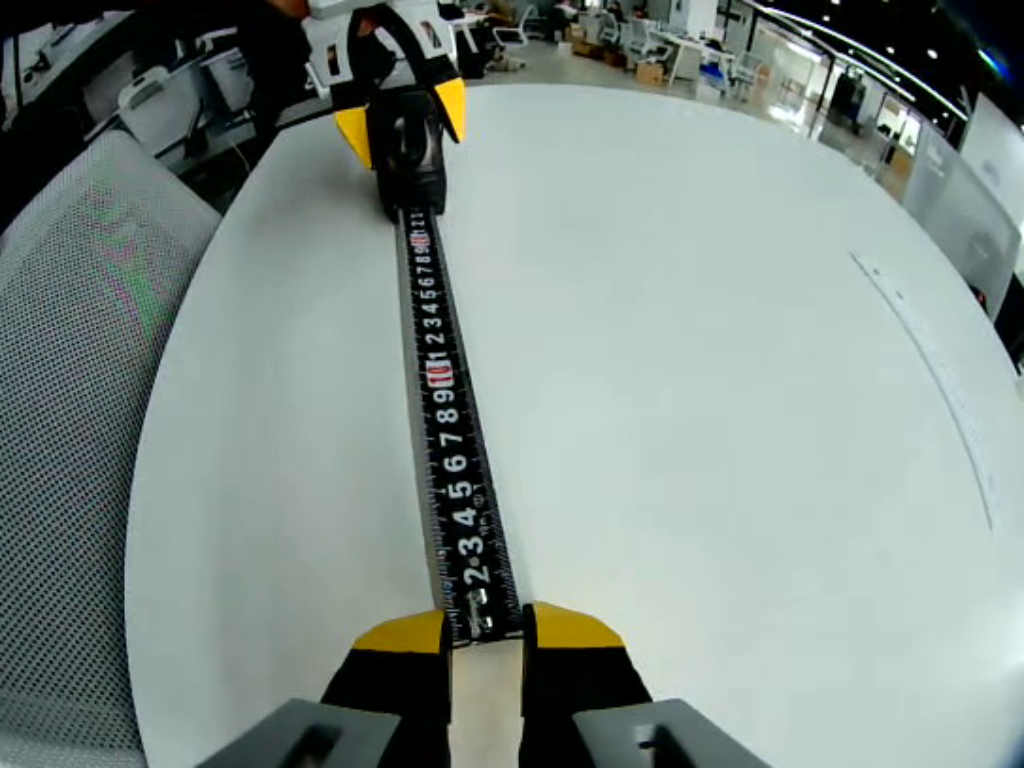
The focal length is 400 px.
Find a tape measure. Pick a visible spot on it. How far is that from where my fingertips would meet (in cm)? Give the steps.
Where the fingertips would meet: pixel (500, 593), depth ≈ 12.5 cm
Tape measure: pixel (461, 517), depth ≈ 13.0 cm
Ahead = object depth - fingertip depth = 13.0 - 12.5 = 0.5 cm
Right of the fingertips ≈ -1.3 cm
Down from the fingertips ≈ -2.6 cm
Distance = √(ahead² + right² + down²) = √(0.5² + (-1.3)² + (-2.6)²) = 2.9 cm
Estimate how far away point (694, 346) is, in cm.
17.4
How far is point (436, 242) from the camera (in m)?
0.211
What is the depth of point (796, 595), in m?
0.115
